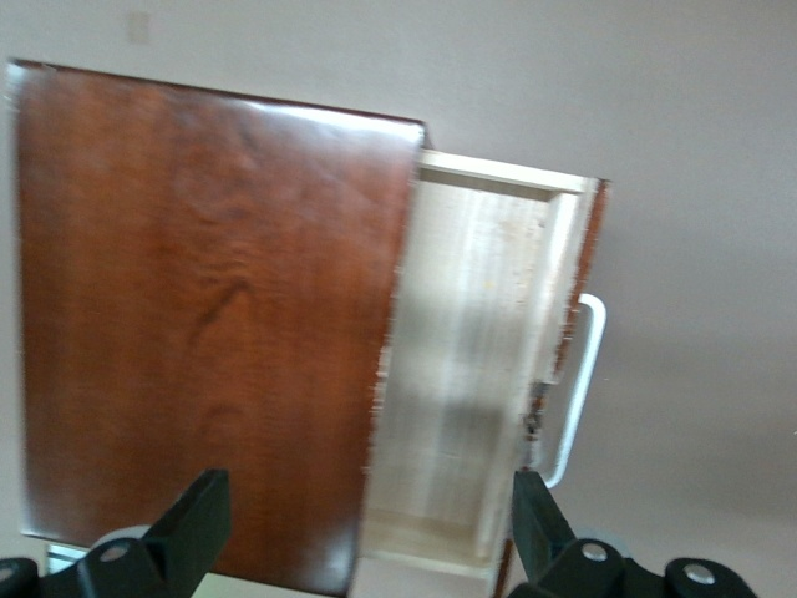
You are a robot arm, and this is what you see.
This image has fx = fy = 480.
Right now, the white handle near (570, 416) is 260mm from the gripper tips.
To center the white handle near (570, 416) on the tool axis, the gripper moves 143mm to the right and 45mm down.
